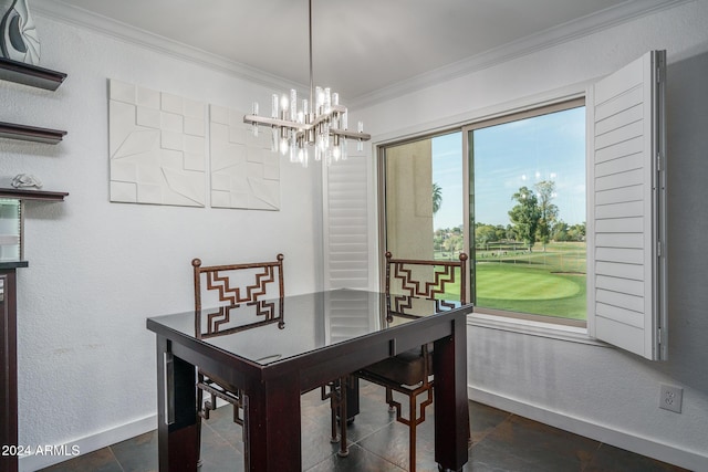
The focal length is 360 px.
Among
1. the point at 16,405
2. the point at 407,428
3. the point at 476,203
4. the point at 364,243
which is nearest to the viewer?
the point at 16,405

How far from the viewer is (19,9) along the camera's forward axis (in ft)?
5.69

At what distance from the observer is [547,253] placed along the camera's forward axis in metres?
2.43

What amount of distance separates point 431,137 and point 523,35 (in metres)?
0.95

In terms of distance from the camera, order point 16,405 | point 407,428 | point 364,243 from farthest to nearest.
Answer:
point 364,243 → point 407,428 → point 16,405

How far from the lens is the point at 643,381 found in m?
1.96

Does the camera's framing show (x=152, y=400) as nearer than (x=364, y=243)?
Yes

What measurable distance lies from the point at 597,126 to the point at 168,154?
2607mm

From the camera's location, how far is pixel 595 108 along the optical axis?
2.07 m

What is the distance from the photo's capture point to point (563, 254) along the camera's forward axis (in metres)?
2.36

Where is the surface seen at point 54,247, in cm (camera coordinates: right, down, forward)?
(-160, 6, 194)

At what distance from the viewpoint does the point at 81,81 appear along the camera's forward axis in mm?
2041

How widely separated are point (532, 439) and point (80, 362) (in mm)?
2595

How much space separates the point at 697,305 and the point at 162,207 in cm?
305

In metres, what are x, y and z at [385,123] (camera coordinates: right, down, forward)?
(0.28, -0.99, 3.19)

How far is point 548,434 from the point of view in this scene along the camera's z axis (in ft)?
7.02

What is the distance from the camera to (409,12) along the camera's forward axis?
2035 millimetres

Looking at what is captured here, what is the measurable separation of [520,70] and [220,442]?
9.77ft

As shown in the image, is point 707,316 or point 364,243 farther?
point 364,243

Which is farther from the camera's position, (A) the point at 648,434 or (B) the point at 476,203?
(B) the point at 476,203

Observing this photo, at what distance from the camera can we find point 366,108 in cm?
333

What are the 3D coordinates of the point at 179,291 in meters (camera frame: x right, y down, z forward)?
(-1.16, 0.37, 2.40)

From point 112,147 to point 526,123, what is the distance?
2.64 meters
